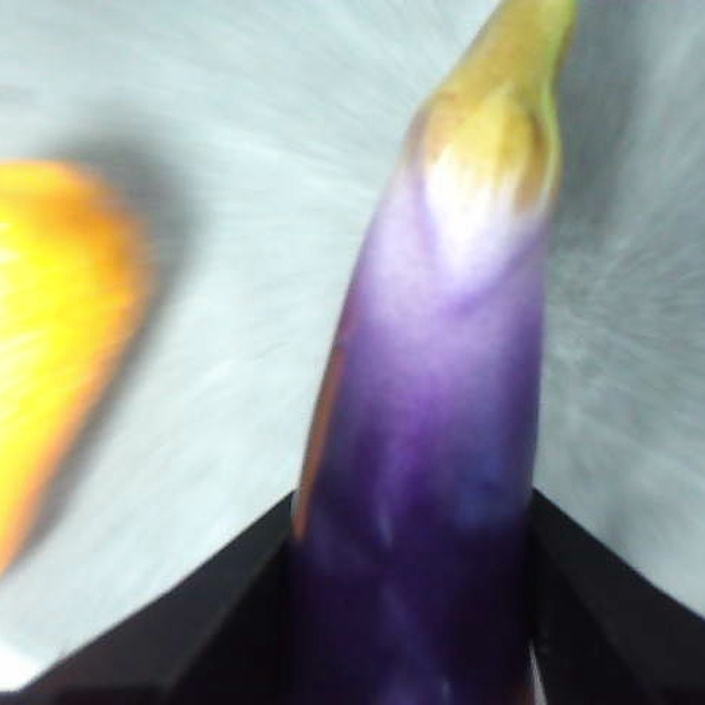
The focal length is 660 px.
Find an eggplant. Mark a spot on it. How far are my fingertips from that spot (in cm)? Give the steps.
Where the fingertips would meet: pixel (412, 509), depth ≈ 12.3 cm
Eggplant: pixel (425, 442), depth ≈ 8.0 cm
Ahead = object depth − fingertip depth = 8.0 − 12.3 = -4.3 cm
Right of the fingertips ≈ 0.1 cm
Down from the fingertips ≈ -1.8 cm
Distance = √(ahead² + right² + down²) = √((-4.3)² + 0.1² + (-1.8)²) = 4.7 cm
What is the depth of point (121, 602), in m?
0.179
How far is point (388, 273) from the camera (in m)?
0.086
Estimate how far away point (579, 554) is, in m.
0.091
